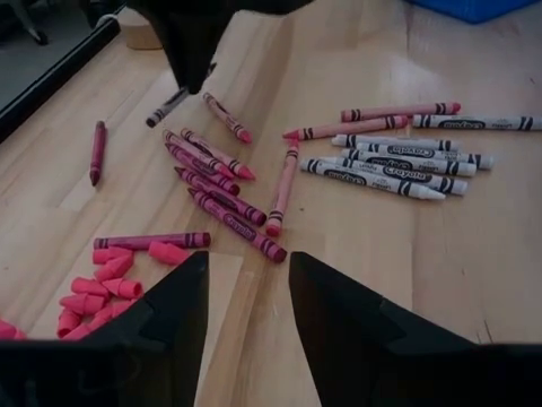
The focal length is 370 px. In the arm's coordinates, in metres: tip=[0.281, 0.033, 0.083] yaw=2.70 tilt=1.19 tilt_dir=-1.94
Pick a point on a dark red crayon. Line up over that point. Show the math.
Dark red crayon: pixel (276, 253)
Spot straight below the gripper: (274, 388)
Gap right in the image ~ 0.010 m
Gap up in the image ~ 0.071 m
Image right, in the arm's axes = (cos(yaw), sin(yaw)) = (cos(2.70), sin(2.70)) = (-0.904, 0.427)
Image up, in the arm's axes = (-sin(yaw), cos(yaw)) = (-0.427, -0.904)
Move = gap right * image right + gap up * image up = 0.010 * (-0.904, 0.427) + 0.071 * (-0.427, -0.904) = (-0.039, -0.060) m
New position = tip + move = (0.281, 0.033) + (-0.039, -0.060) = (0.242, -0.027) m
Distance to move = sqrt((-0.039)**2 + (-0.060)**2) = 0.072 m
Already lined up (within 0.02 m)? 0.072 >= 0.02, so no
